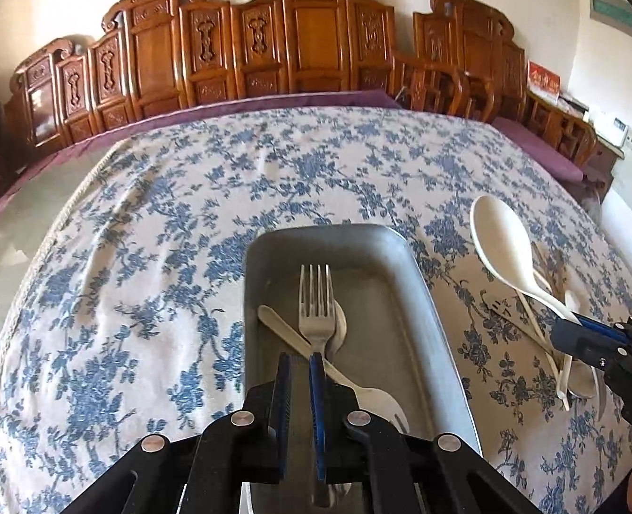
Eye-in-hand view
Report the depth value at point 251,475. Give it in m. roughly 0.060 m
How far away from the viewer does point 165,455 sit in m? roughly 0.055 m
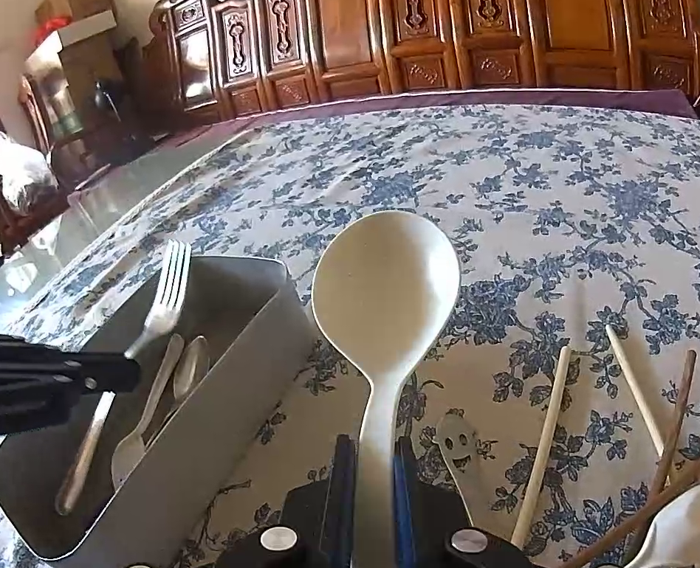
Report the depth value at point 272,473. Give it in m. roughly 0.212 m
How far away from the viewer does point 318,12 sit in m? roughly 1.338 m
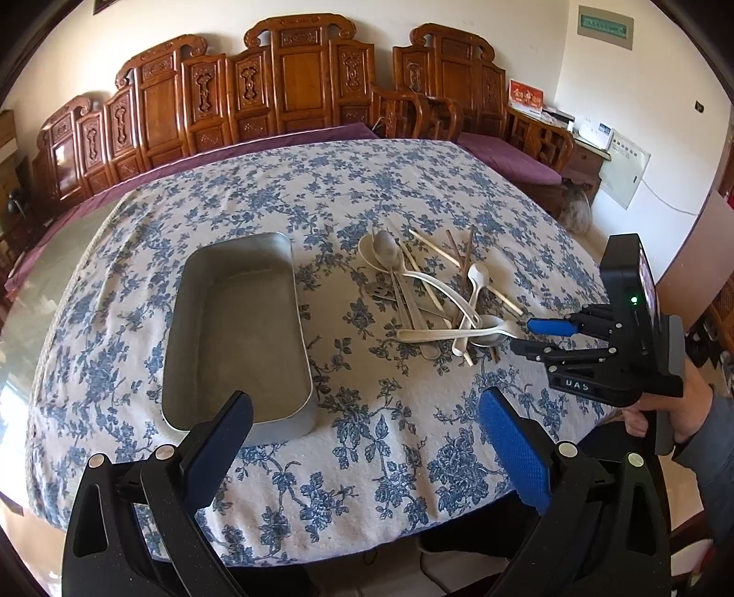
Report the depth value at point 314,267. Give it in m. roughly 0.338 m
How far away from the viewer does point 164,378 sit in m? roughly 0.176 m
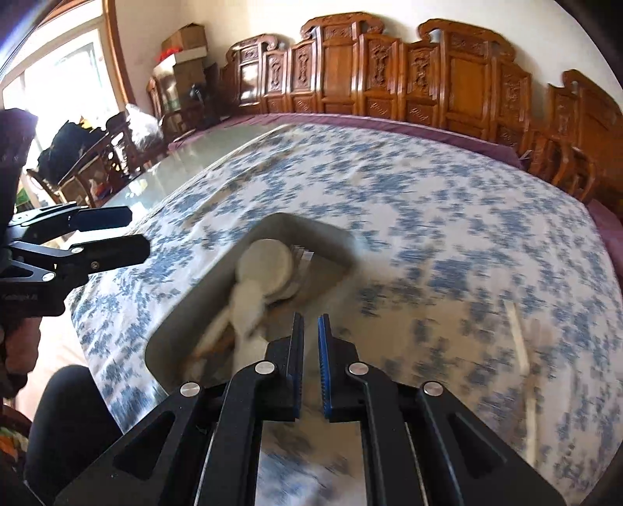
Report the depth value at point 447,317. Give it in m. roughly 0.208 m
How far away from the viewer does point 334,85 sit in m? roughly 1.102 m
